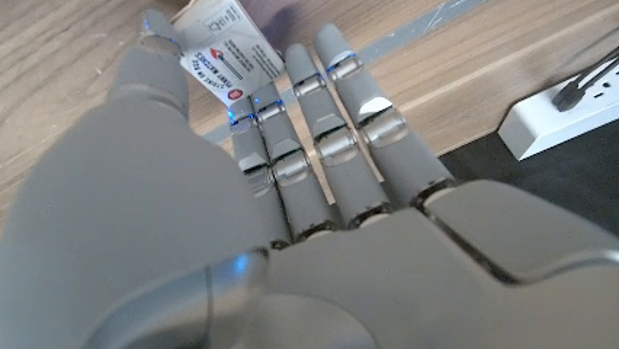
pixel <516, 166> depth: 43.4 centimeters
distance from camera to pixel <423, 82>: 29.4 centimeters
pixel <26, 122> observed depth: 17.7 centimeters
